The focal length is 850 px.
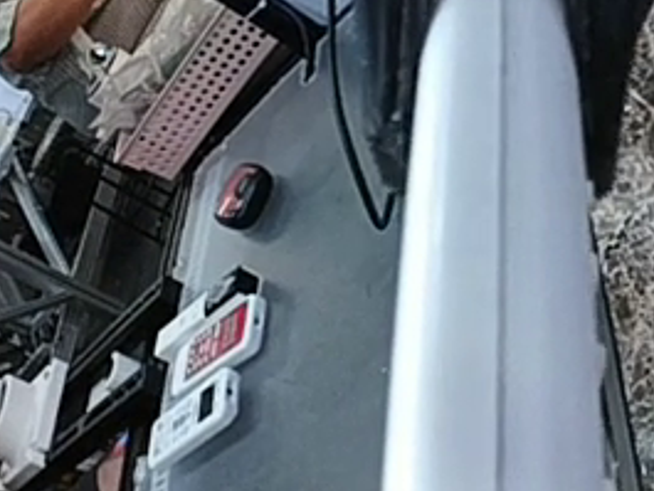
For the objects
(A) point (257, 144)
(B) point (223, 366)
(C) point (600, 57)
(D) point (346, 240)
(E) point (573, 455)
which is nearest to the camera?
(E) point (573, 455)

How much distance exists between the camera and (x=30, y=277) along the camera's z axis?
358.3cm

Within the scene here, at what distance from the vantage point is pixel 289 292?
67.6 cm

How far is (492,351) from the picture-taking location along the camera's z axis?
0.063m

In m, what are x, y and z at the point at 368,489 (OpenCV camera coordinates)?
(0.021, 0.143, 0.485)

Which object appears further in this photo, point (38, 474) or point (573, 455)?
point (38, 474)

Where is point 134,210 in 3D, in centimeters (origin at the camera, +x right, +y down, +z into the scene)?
(-87.8, -14.4, 380.6)

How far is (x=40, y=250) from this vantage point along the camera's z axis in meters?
3.757

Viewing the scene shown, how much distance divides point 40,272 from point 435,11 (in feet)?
12.243

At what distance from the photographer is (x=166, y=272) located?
945 mm

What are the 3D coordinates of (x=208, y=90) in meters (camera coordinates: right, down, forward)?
(-0.143, -0.181, 0.992)

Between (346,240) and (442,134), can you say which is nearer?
(442,134)

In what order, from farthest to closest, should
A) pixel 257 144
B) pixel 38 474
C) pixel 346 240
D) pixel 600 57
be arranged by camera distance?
pixel 38 474 > pixel 257 144 > pixel 346 240 > pixel 600 57

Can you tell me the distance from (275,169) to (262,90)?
18.1cm

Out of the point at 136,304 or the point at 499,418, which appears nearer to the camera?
the point at 499,418

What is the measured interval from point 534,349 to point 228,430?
0.625m

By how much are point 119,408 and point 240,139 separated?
0.324m

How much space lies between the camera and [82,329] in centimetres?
367.9

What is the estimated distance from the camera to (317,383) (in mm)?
583

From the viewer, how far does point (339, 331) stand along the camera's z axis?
0.588 m

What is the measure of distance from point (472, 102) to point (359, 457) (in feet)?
1.485

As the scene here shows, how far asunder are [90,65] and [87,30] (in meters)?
0.070

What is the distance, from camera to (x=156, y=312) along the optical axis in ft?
2.877
